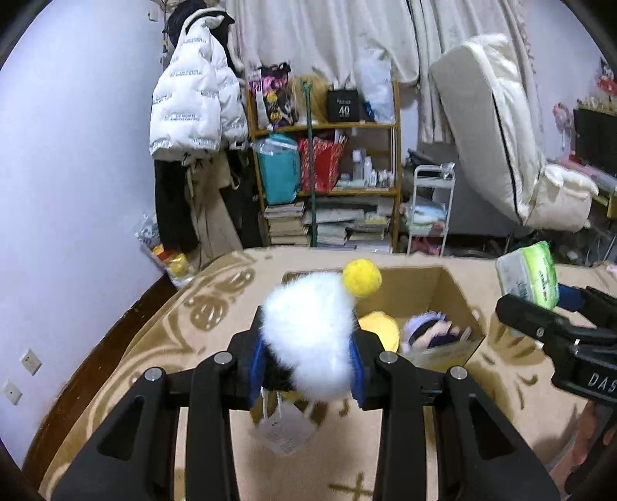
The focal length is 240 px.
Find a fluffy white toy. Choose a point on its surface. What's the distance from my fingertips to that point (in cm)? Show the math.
Where the fingertips would meet: at (304, 313), depth ≈ 13.1 cm
Fluffy white toy: at (307, 327), depth ≈ 9.2 cm
Ahead = object depth − fingertip depth = 9.2 − 13.1 = -3.9 cm
Right of the fingertips ≈ 0.1 cm
Down from the fingertips ≈ -0.4 cm
Straight-line distance = √(ahead² + right² + down²) = √((-3.9)² + 0.1² + (-0.4)²) = 3.9 cm
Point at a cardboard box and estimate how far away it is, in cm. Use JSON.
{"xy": [408, 293], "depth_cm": 34.8}
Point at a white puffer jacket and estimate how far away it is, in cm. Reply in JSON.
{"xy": [198, 108], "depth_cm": 69.6}
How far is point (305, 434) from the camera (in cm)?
23.0
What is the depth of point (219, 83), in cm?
77.7
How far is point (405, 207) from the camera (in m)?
1.047
